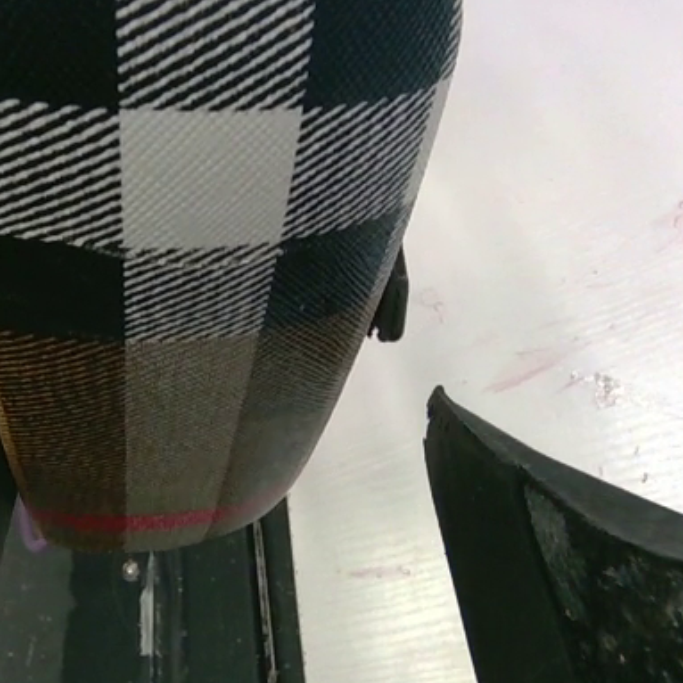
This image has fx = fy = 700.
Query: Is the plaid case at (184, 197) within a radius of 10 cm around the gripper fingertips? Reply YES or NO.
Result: YES.
